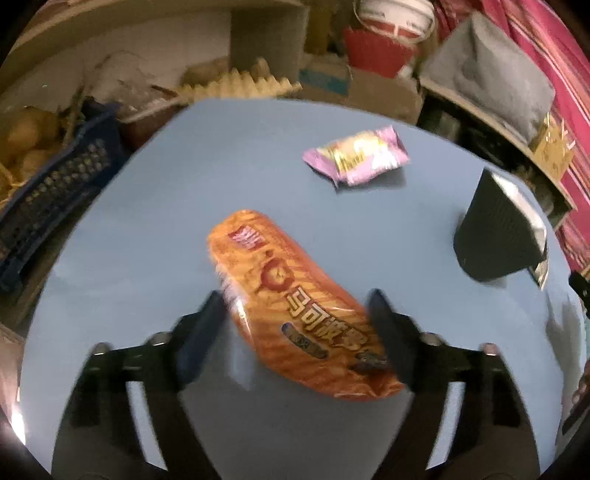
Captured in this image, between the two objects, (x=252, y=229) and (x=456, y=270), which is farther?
(x=456, y=270)

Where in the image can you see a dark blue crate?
(44, 207)

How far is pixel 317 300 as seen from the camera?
110mm

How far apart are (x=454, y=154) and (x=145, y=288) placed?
0.41m

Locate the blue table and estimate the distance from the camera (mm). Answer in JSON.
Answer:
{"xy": [155, 229], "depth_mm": 145}

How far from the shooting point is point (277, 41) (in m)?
0.47

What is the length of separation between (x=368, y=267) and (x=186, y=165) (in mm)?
181

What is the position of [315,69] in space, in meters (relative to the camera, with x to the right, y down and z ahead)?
(0.059, -0.469, 0.520)

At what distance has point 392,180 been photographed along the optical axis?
211 millimetres

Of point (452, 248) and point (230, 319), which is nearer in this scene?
point (230, 319)

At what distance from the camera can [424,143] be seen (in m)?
0.28

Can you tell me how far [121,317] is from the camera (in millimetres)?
102

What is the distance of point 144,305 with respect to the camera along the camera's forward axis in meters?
0.11

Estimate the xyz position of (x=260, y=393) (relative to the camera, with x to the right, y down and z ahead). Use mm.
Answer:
(-17, 79, 93)

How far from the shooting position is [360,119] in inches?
11.17

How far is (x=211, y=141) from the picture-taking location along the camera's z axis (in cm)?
22.0

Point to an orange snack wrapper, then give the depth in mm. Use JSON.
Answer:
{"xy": [295, 307], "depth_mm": 108}

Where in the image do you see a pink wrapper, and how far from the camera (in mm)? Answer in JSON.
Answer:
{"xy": [358, 155], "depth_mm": 177}

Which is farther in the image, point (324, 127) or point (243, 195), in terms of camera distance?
point (324, 127)

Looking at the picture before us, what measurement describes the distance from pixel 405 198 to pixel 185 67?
662 millimetres

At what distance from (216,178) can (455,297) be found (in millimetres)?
215

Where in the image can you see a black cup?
(494, 236)
